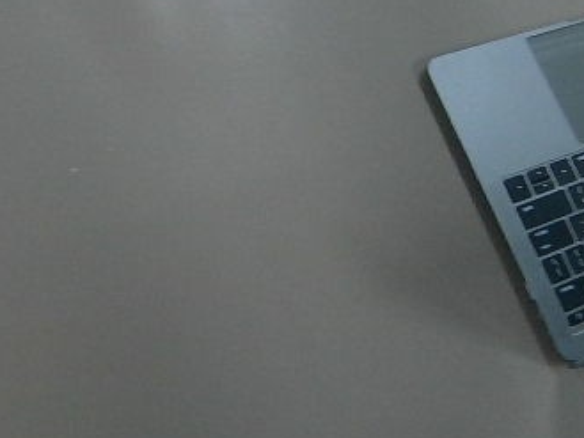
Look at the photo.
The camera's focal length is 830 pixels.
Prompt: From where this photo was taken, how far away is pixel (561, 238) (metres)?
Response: Maybe 0.541 m.

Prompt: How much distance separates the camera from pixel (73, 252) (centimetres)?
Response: 44.5 cm from the camera.

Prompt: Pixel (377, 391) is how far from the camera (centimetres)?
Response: It's 47.9 cm away.

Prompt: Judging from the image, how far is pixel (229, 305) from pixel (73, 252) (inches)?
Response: About 3.6 in apart.

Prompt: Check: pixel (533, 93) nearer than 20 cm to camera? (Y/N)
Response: N.

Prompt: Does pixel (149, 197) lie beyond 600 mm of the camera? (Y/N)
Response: N.

